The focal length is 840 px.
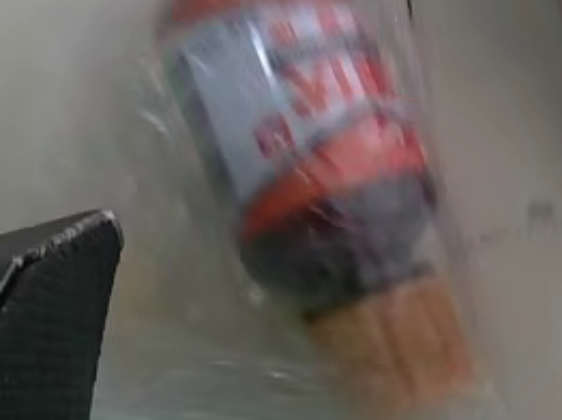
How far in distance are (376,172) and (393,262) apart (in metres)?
0.01

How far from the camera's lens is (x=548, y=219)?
12.8 centimetres

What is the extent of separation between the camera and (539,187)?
0.424ft

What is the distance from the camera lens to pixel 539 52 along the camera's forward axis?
134 millimetres

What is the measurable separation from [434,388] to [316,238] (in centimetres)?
2.6

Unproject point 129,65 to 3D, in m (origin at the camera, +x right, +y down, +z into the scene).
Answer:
(-0.024, -0.023, 0.134)

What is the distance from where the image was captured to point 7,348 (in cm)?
7.0

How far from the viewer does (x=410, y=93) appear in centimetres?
13.5

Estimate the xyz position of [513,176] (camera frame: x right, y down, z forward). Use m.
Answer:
(0.036, -0.005, 0.130)

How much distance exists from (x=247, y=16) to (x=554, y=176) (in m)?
0.05

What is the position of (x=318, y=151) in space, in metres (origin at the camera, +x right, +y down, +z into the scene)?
(0.005, -0.008, 0.114)

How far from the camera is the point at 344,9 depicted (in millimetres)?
126

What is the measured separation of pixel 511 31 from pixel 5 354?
98mm

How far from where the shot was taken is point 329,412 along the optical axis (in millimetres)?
120

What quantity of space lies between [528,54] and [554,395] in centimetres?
5.4

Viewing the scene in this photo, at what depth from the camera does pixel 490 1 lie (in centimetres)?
13.7

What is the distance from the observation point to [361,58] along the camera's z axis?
12.2 cm

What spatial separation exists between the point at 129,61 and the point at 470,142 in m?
0.06
